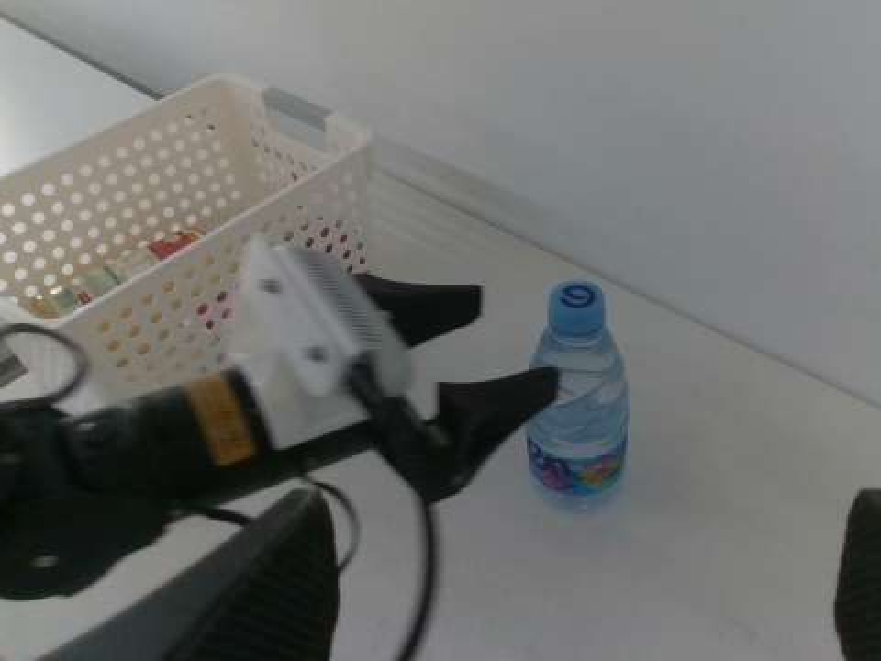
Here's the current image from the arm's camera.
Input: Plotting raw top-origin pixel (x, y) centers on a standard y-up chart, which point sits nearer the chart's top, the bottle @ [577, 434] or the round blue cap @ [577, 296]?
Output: The bottle
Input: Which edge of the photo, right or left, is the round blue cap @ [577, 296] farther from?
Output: Left
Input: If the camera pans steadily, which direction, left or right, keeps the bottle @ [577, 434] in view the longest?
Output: Right
